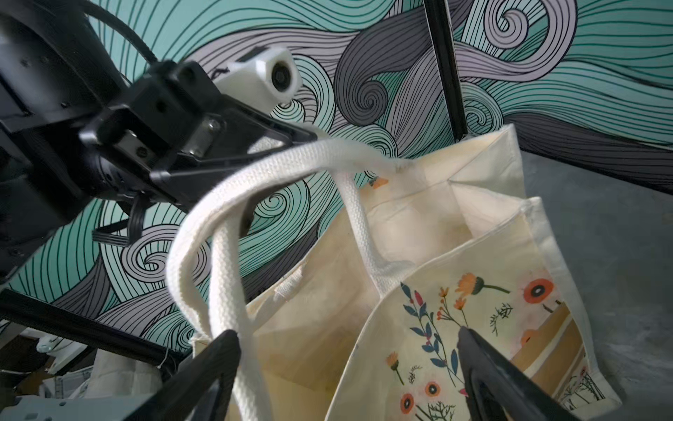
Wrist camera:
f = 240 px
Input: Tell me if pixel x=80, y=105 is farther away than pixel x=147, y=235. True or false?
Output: False.
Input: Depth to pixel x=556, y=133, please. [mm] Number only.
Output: 495
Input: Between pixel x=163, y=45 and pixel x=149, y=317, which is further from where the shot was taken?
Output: pixel x=149, y=317
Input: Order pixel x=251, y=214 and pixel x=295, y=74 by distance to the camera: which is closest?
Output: pixel x=251, y=214
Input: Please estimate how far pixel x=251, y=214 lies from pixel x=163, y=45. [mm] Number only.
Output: 432
